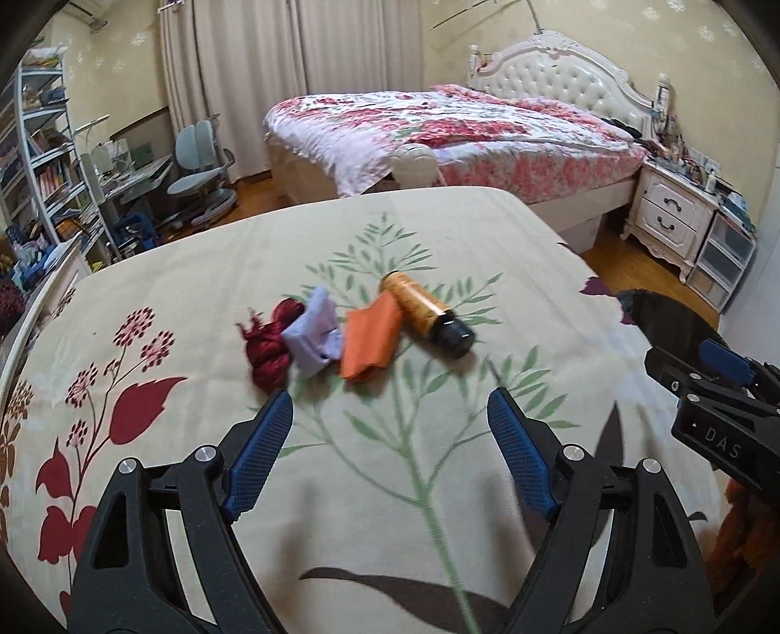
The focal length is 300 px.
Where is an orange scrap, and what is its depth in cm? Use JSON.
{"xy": [368, 342], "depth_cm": 16.6}
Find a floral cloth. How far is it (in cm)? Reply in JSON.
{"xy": [195, 273], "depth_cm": 26.4}
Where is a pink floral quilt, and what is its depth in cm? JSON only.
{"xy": [439, 127], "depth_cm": 62.4}
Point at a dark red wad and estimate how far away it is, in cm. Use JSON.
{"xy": [268, 342], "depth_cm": 16.5}
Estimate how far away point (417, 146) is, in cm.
51.2
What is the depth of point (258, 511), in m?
0.113
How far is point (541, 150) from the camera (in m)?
0.719
